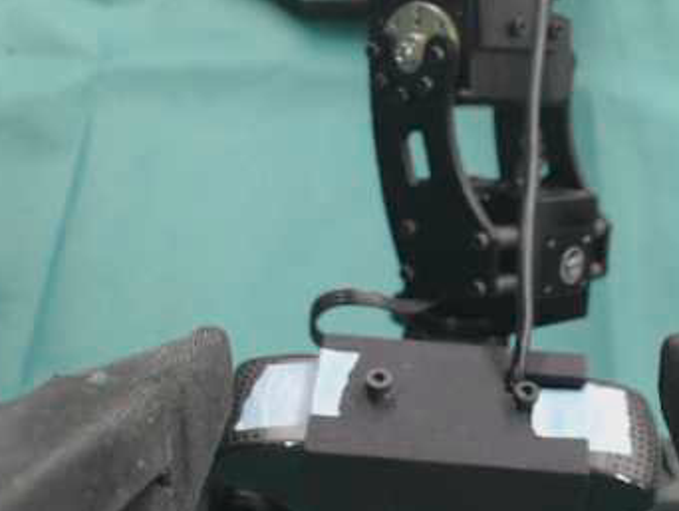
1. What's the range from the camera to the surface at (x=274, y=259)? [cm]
55.5 cm
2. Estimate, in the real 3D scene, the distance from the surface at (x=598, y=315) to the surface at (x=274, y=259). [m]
0.142 m
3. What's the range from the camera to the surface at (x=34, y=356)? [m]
0.523 m
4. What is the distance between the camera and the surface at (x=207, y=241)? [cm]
56.1 cm
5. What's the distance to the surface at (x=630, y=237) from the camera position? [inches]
22.0 in
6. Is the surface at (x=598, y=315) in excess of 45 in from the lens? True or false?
False
